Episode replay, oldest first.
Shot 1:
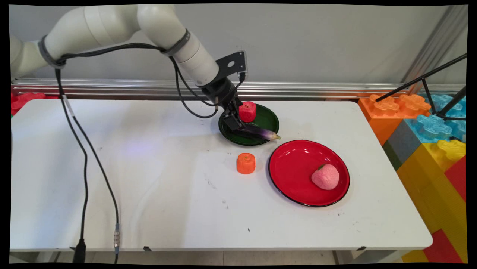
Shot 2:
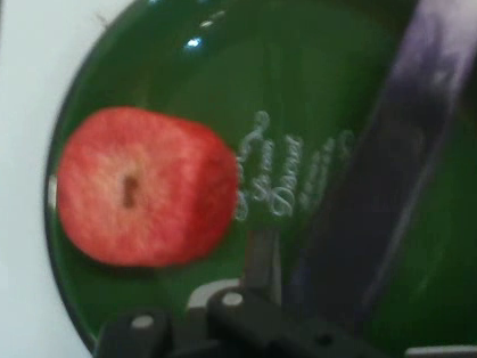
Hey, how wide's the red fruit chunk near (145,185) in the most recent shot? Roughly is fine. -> 8 cm
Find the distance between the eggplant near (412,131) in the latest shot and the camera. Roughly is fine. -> 27 cm
